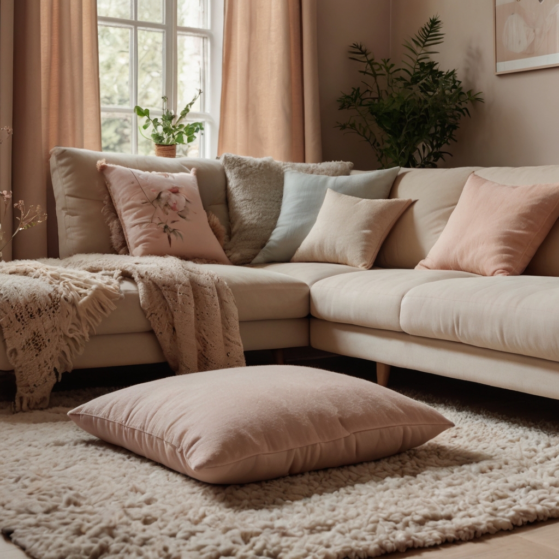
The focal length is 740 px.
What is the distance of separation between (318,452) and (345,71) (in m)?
3.34

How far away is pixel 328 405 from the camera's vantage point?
5.65 feet

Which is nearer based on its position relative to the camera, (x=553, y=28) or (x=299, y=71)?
(x=553, y=28)

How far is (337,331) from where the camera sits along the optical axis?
9.07 ft

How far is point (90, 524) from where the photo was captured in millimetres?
1356

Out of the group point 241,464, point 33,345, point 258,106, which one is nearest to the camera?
point 241,464

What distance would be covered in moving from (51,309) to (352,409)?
108 cm

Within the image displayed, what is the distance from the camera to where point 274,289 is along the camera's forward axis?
2.77 m

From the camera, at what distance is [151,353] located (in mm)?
2559

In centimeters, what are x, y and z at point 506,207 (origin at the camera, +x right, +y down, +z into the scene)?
(82, -26, 266)

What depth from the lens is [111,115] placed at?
4.04 metres

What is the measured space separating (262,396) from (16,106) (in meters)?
2.27

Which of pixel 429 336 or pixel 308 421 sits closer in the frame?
pixel 308 421

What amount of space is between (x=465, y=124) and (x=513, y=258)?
1746mm

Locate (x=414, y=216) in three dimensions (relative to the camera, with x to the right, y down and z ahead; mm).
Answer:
(570, -267, 3131)

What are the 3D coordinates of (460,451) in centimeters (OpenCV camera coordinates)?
(46, 44, 189)

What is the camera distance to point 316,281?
9.36 ft

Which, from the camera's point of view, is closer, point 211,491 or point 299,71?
point 211,491

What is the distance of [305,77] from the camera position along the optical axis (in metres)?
4.24

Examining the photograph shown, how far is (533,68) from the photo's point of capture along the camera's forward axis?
12.0 ft

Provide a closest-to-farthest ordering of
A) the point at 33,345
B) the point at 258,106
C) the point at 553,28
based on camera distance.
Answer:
the point at 33,345 → the point at 553,28 → the point at 258,106

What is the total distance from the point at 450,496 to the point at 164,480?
0.63 meters

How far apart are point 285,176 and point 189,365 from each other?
1.26 m
